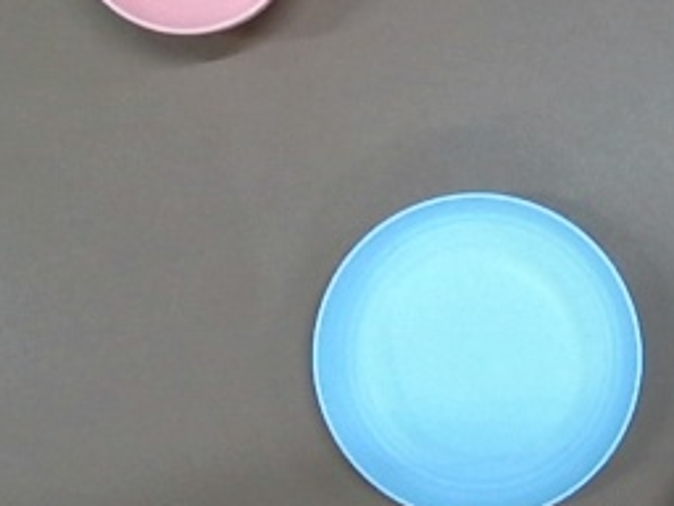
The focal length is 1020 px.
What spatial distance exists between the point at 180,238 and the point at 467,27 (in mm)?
220

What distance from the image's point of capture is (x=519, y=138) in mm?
630

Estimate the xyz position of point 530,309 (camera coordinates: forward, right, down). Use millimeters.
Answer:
(624, 120, 35)

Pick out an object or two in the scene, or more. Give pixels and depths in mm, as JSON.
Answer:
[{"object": "blue plate", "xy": [475, 357], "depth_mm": 630}]

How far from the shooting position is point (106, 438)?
67.5 cm

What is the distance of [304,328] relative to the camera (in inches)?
25.72

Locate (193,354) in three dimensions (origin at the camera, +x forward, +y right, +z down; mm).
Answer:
(665, -90, 66)

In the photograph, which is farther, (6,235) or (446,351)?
(6,235)

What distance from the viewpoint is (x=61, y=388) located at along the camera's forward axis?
68.0cm

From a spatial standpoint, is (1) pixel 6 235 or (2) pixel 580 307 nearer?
(2) pixel 580 307

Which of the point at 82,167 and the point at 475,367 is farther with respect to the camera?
the point at 82,167

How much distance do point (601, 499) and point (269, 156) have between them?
0.978 ft

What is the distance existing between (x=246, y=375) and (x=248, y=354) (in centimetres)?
1.4

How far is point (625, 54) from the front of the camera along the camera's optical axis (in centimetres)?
61.9

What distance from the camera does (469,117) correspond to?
636 millimetres

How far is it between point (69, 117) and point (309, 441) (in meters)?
0.25

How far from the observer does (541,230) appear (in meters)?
0.62

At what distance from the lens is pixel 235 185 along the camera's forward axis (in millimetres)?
662
